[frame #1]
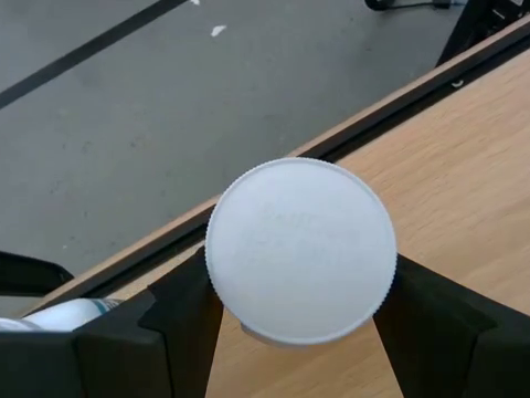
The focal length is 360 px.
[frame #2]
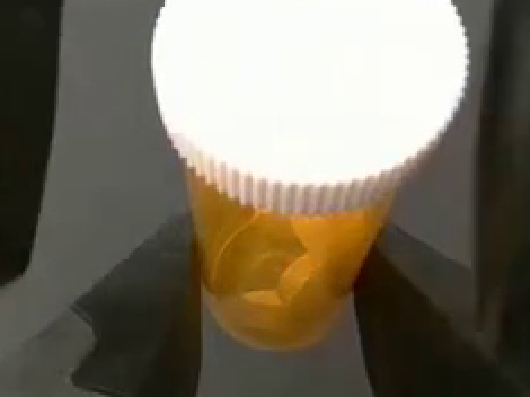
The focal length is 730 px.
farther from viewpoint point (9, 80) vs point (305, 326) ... Point (305, 326)
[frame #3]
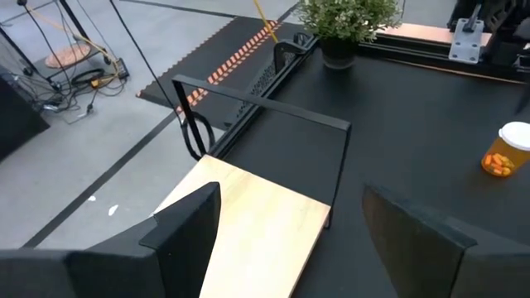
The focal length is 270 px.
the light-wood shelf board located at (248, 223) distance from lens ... 0.317 m
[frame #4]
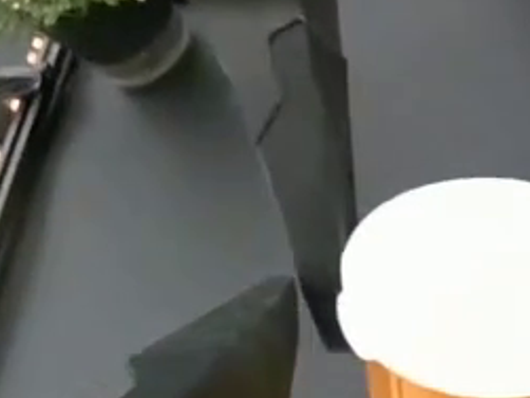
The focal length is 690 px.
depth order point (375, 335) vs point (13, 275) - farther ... Point (13, 275)
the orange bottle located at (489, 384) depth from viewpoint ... 0.083 m
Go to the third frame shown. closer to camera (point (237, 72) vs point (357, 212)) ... Point (357, 212)
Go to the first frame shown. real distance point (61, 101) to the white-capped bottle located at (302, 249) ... 1.507 m
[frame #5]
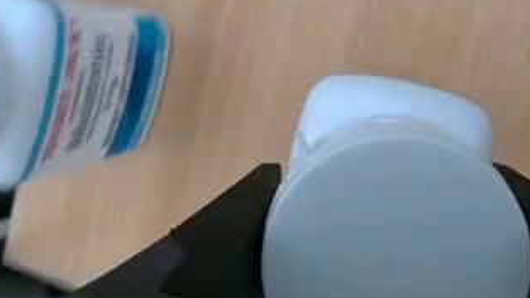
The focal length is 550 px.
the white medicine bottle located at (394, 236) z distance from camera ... 0.078 m
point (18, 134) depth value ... 0.138 m
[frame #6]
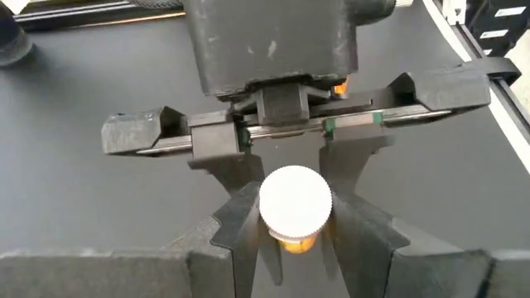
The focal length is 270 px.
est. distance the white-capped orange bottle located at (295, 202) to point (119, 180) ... 0.252 m
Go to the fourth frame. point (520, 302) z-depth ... 0.090 m
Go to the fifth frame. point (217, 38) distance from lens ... 0.180 m
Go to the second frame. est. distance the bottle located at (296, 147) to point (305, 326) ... 0.045 m
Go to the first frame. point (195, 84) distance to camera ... 1.263 m
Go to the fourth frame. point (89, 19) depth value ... 0.442 m
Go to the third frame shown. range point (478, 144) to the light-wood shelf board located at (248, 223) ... 0.377 m
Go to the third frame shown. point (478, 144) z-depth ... 0.414 m
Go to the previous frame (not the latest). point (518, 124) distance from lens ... 0.151 m
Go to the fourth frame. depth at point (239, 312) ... 0.096 m
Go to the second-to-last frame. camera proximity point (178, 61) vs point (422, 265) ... Point (422, 265)
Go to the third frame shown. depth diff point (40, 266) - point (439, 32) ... -0.595 m
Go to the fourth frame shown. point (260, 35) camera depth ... 0.102 m
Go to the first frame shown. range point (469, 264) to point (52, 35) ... 1.733 m
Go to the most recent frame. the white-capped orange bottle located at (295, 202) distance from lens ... 0.094 m
